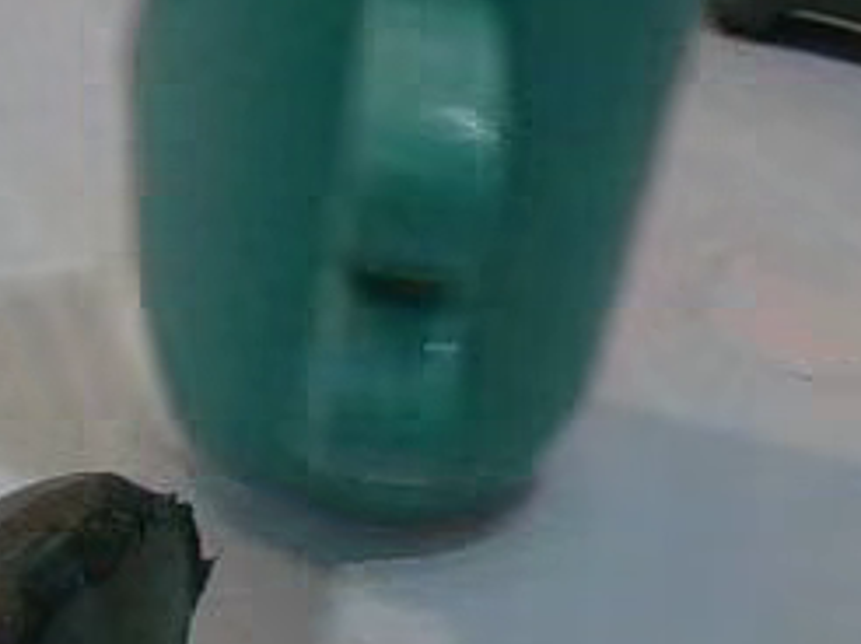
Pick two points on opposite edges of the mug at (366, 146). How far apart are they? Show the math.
Physical size: about 6.8 cm
Endpoints: (135, 76), (630, 227)
Size in pixels = sqrt((630 - 135)^2 + (227 - 76)^2) = 518 px
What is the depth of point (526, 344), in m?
0.194
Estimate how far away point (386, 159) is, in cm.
15.0
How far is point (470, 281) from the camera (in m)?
0.159
